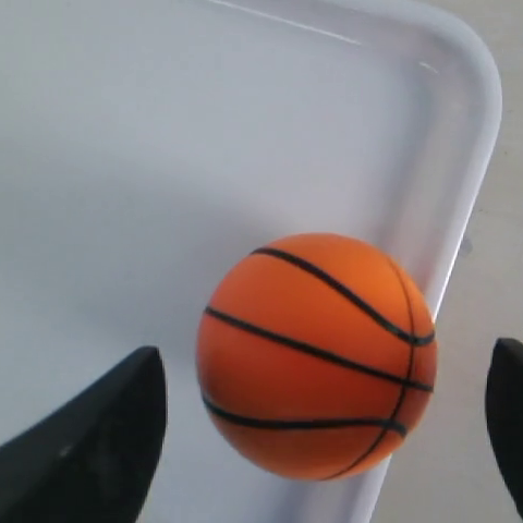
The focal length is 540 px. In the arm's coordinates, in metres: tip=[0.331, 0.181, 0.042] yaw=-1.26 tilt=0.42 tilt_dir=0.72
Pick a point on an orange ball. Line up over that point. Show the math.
Orange ball: pixel (317, 345)
Where the gripper would land: (324, 382)
Error right in the image ≈ 0.000 m
Error up in the image ≈ 0.009 m
Image right, in the arm's axes = (cos(yaw), sin(yaw)) = (cos(-1.26), sin(-1.26)) = (0.306, -0.952)
Image up, in the arm's axes = (-sin(yaw), cos(yaw)) = (0.952, 0.306)
Move = error right × image right + error up × image up = 0.000 × (0.306, -0.952) + 0.009 × (0.952, 0.306) = (0.009, 0.003) m
New position = tip + move = (0.331, 0.181) + (0.009, 0.003) = (0.340, 0.184) m
Distance to move = √(0.009² + 0.003²) = 0.009 m
Already lined up (within 0.02 m)? 0.009 < 0.02, so yes
